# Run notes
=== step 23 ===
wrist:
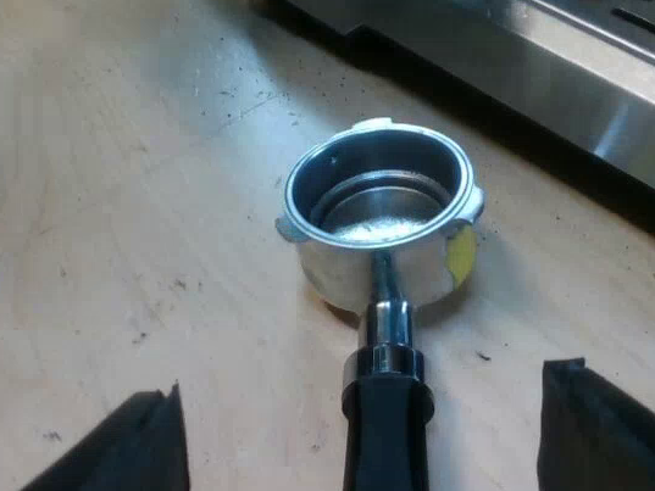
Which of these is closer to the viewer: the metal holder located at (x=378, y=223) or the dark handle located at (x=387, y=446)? dark handle
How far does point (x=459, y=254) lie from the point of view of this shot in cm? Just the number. 22.5
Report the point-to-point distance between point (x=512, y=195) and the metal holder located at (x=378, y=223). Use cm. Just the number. 6.0
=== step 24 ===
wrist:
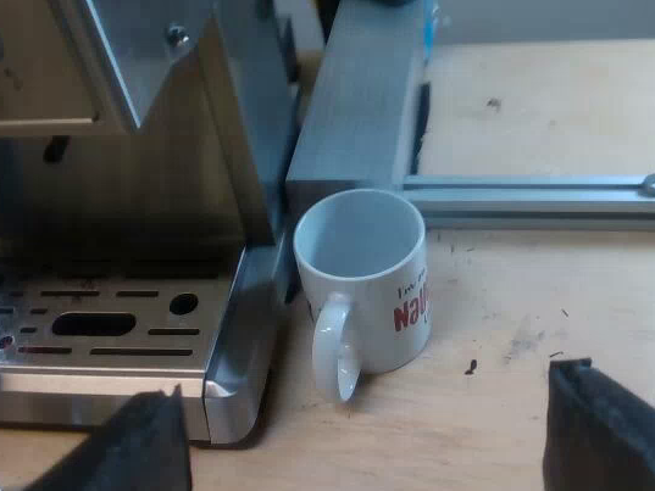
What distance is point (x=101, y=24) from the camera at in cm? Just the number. 29.6
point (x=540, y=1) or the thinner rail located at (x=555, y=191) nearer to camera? thinner rail located at (x=555, y=191)
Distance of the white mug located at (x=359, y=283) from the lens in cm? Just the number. 43.2
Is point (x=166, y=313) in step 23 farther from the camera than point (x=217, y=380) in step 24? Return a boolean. False
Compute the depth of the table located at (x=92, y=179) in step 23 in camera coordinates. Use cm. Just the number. 29.5
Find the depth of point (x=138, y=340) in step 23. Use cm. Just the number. 24.3
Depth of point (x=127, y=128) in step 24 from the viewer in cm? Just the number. 32.6
